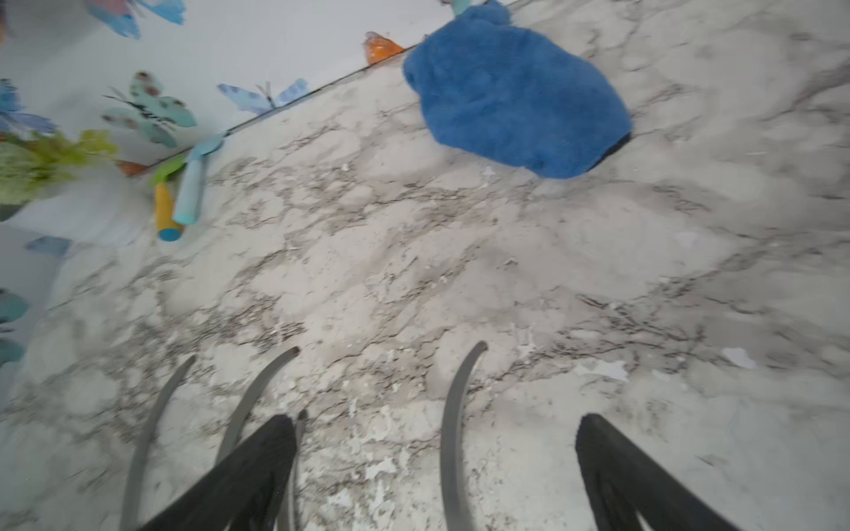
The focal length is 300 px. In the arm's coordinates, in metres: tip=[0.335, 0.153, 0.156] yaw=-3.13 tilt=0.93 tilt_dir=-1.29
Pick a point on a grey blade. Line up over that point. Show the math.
Grey blade: at (453, 485)
Where the gripper would land: (494, 417)
Error right in the image: about -0.033 m
Error up in the image: about -0.042 m
Image right, in the arm's axes = (cos(yaw), sin(yaw)) = (cos(-3.13), sin(-3.13)) = (-1.000, -0.012)
Image up, in the arm's axes = (-sin(yaw), cos(yaw)) = (0.012, -1.000)
Move = error right * image right + error up * image up = -0.033 * (-1.000, -0.012) + (-0.042) * (0.012, -1.000) = (0.032, 0.042) m
Goal = tip + move = (0.335, 0.153) + (0.032, 0.042) = (0.367, 0.195) m
Distance to move = sqrt(0.032^2 + 0.042^2) = 0.053 m
Lined up before the move (within 0.02 m)? 0.053 >= 0.02, so no
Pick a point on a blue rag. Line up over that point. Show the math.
Blue rag: at (518, 102)
Where the gripper would land: (494, 417)
Error right in the image: about 0.047 m
Error up in the image: about 0.246 m
Image right, in the arm's axes = (cos(yaw), sin(yaw)) = (cos(-3.13), sin(-3.13)) = (-1.000, -0.012)
Image up, in the arm's axes = (-sin(yaw), cos(yaw)) = (0.012, -1.000)
Move = error right * image right + error up * image up = 0.047 * (-1.000, -0.012) + 0.246 * (0.012, -1.000) = (-0.044, -0.247) m
Goal = tip + move = (0.335, 0.153) + (-0.044, -0.247) = (0.291, -0.094) m
Distance to move = sqrt((-0.044)^2 + (-0.247)^2) = 0.251 m
Lined up before the move (within 0.02 m)? 0.251 >= 0.02, so no
